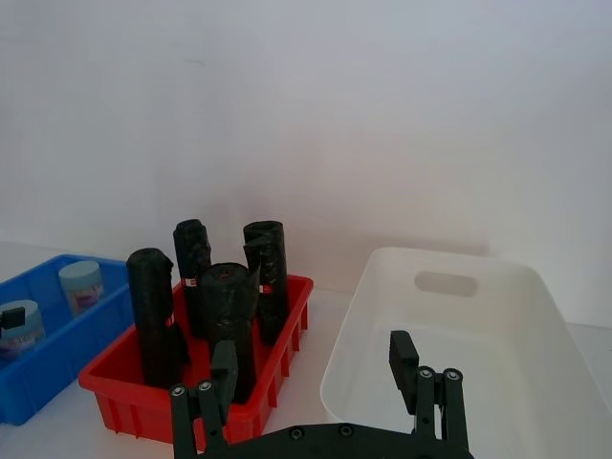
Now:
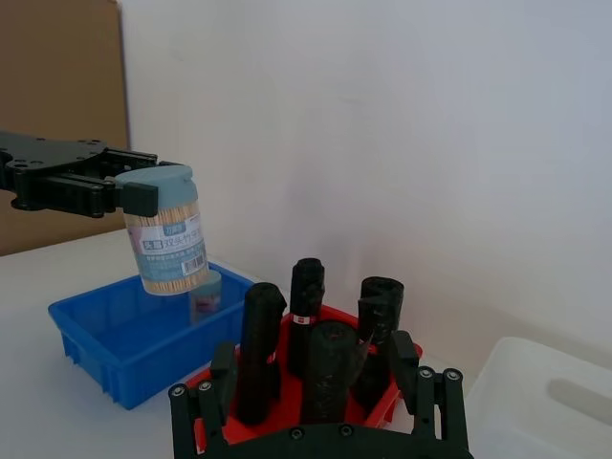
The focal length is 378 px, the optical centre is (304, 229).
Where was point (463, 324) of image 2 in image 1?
[343, 251]
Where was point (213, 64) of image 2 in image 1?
[29, 35]
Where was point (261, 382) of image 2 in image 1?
[166, 347]
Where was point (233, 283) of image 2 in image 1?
[115, 269]
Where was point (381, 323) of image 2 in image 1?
[269, 263]
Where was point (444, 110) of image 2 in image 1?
[286, 57]
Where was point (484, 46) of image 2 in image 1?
out of view
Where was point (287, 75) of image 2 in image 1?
[122, 39]
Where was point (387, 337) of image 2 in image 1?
[278, 274]
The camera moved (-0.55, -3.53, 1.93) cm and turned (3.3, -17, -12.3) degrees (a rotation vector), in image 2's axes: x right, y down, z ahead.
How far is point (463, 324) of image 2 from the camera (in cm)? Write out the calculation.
Same point in image 1: (343, 251)
Lens distortion: small
With the camera's turn undone = (343, 251) rotated by (-3.3, 17, 12.3) degrees = (455, 297)
Disparity in y = 297 − 324 = -27 px
Pixels from centre = 297 − 229 = 68 px
Depth = (focal length × move down − pixels from centre × move ahead) ÷ disparity = (378 × (-3.53) − 68 × 1.93) ÷ (-27) = (-1334.34 − 131.24) ÷ (-27) = -1465.58 ÷ (-27) = 54.3 cm
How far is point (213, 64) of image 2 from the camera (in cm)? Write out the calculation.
Same point in image 1: (29, 35)
Lens distortion: small
With the camera's turn undone = (29, 35) rotated by (-3.3, 17, 12.3) degrees = (213, 50)
Disparity in y = 50 − 64 = -14 px
Pixels from centre = 50 − 229 = -179 px
Depth = (focal length × move down − pixels from centre × move ahead) ÷ disparity = (378 × (-3.53) − (-179) × 1.93) ÷ (-14) = (-1334.34 − (-345.47)) ÷ (-14) = -988.87 ÷ (-14) = 70.6 cm
